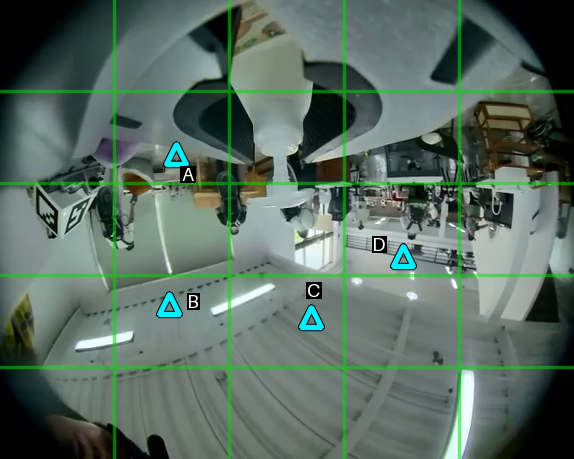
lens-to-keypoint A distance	1.88m
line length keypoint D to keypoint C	5.99m
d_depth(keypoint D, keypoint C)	2.98m
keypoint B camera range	2.24m
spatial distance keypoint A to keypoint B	3.05m
